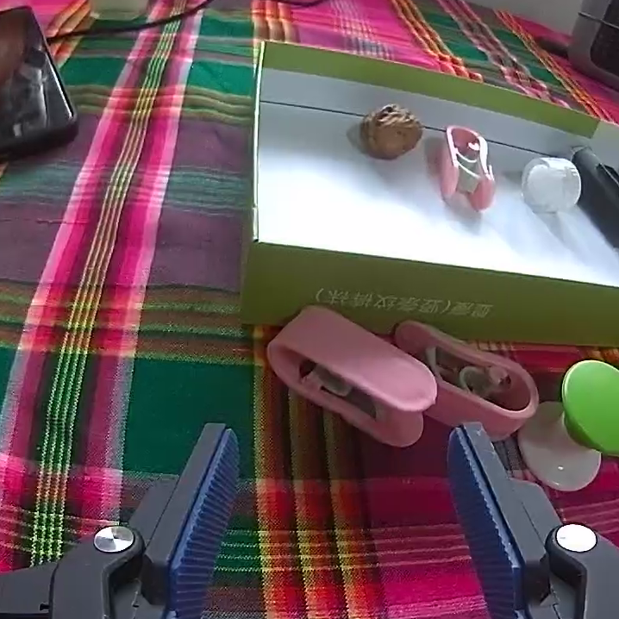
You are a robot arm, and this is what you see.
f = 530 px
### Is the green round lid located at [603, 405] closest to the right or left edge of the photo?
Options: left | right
right

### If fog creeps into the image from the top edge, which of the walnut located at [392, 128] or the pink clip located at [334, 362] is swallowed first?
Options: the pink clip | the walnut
the walnut

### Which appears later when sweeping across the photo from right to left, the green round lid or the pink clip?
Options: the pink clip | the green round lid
the pink clip

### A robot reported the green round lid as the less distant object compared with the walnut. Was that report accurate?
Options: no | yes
yes

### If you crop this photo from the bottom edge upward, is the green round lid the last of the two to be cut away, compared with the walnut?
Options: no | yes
no

